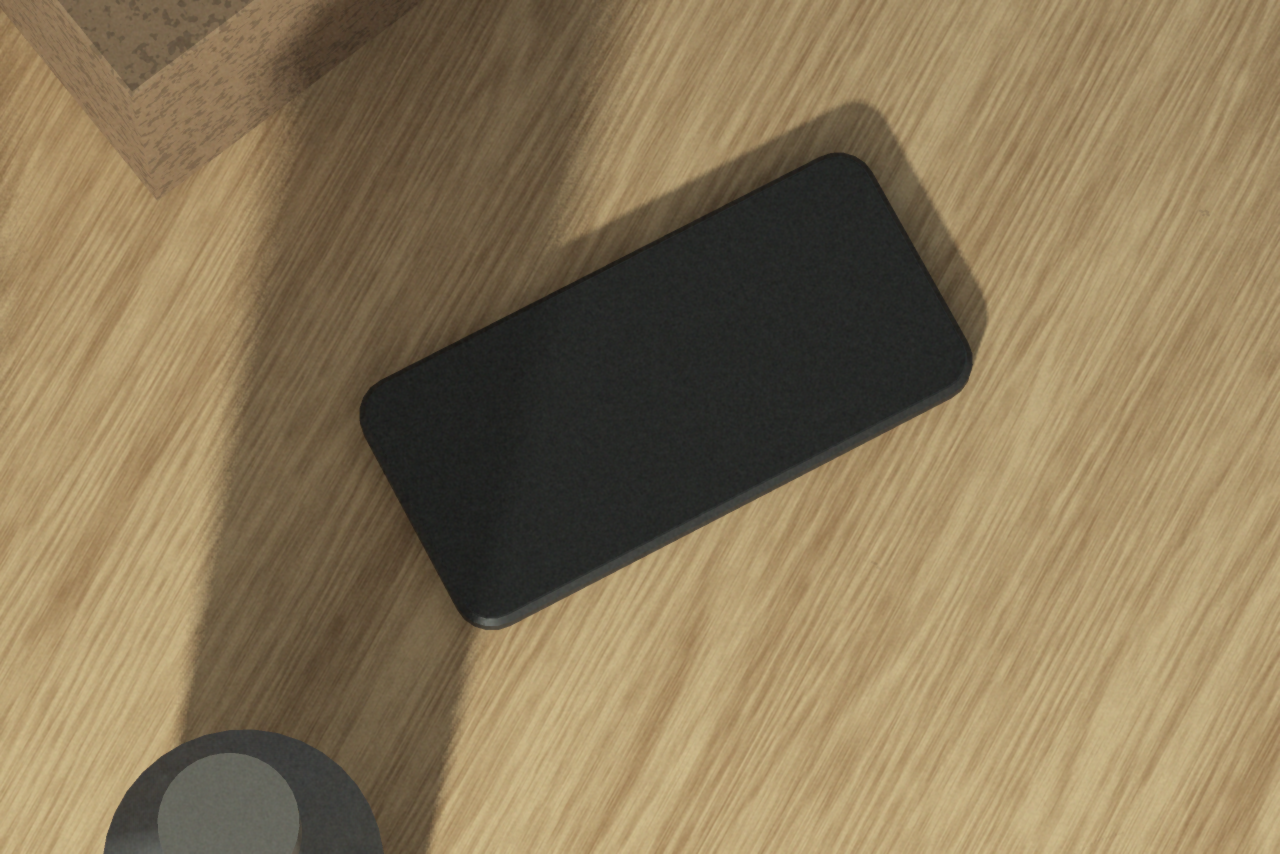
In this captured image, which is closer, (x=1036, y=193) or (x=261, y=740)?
(x=261, y=740)

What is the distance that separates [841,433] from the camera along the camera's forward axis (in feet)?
4.728

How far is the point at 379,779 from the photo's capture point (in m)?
1.427

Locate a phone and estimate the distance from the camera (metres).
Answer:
[665,390], 1.443 metres

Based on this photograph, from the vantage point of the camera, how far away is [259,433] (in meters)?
1.448

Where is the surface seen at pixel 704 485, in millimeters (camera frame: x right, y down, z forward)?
(16, 14, 1437)

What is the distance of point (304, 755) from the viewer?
1.288 metres

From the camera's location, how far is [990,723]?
1.432m

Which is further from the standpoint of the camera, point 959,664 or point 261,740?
point 959,664

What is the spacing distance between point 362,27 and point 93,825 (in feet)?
0.689

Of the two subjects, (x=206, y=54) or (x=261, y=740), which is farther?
(x=206, y=54)

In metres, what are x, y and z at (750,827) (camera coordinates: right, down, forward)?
(0.027, 0.098, 1.425)

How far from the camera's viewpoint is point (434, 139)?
146.7 centimetres

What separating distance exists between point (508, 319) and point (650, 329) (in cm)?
3.5

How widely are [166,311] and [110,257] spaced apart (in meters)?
0.020

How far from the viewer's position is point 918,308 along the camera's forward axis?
144.9cm

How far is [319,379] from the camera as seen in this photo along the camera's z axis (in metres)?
1.451

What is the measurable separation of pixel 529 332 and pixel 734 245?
0.183 feet
